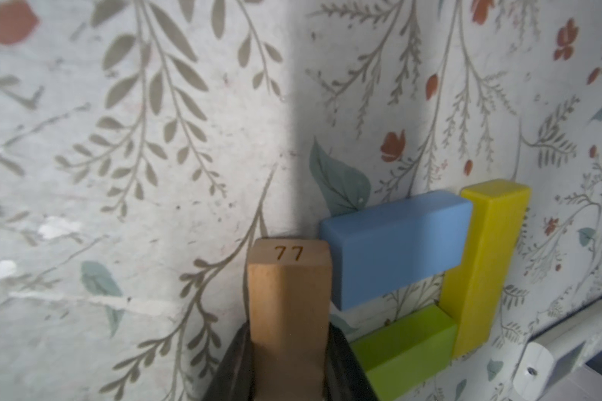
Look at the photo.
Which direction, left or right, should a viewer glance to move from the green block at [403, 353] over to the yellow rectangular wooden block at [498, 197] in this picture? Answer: right
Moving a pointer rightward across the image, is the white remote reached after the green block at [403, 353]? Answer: yes
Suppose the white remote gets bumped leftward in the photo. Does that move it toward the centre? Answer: yes
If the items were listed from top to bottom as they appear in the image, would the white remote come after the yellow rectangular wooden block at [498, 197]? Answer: yes
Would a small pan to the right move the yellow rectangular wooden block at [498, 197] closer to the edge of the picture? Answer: no
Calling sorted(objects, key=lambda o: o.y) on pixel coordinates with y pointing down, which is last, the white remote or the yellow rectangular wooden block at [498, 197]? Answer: the white remote
